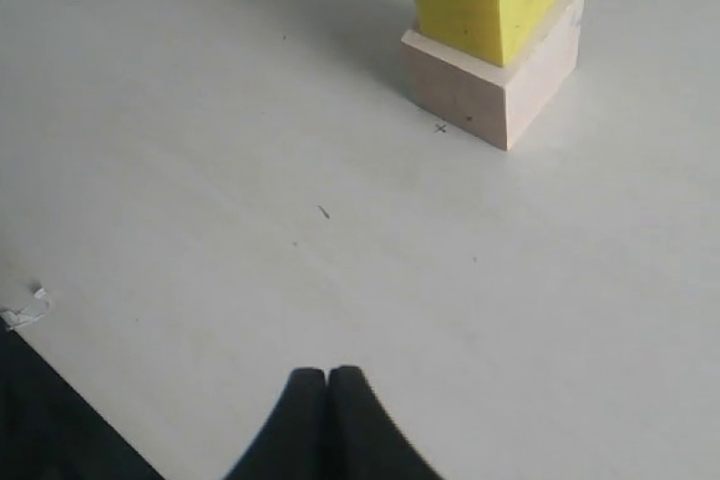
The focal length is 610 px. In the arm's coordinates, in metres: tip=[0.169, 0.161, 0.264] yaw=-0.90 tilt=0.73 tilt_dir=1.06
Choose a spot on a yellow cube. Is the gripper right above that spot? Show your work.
Yellow cube: at (486, 18)
Going straight down, the gripper lands at: (461, 433)
Gap right in the picture ≈ 0.035 m
Gap up in the picture ≈ 0.216 m
Picture right, in the arm's axes = (cos(yaw), sin(yaw)) = (cos(-0.90), sin(-0.90)) = (0.622, -0.783)
Picture up, in the arm's axes = (-sin(yaw), cos(yaw)) = (0.783, 0.622)
Move = gap right × picture right + gap up × picture up = 0.035 × (0.622, -0.783) + 0.216 × (0.783, 0.622) = (0.191, 0.107) m
New position = tip + move = (0.169, 0.161) + (0.191, 0.107) = (0.360, 0.268) m
Distance to move = √(0.191² + 0.107²) = 0.219 m
Lined up (within 0.02 m)? 0.219 ≥ 0.02, so no
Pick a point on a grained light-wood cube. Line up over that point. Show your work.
Grained light-wood cube: at (491, 101)
Going straight down, the gripper lands at: (461, 433)
Gap right in the picture ≈ 0.034 m
Gap up in the picture ≈ 0.200 m
Picture right, in the arm's axes = (cos(yaw), sin(yaw)) = (cos(-0.90), sin(-0.90)) = (0.622, -0.783)
Picture up, in the arm's axes = (-sin(yaw), cos(yaw)) = (0.783, 0.622)
Move = gap right × picture right + gap up × picture up = 0.034 × (0.622, -0.783) + 0.200 × (0.783, 0.622) = (0.178, 0.098) m
New position = tip + move = (0.169, 0.161) + (0.178, 0.098) = (0.347, 0.259) m
Distance to move = √(0.178² + 0.098²) = 0.203 m
Lined up already (within 0.02 m)? 0.203 ≥ 0.02, so no
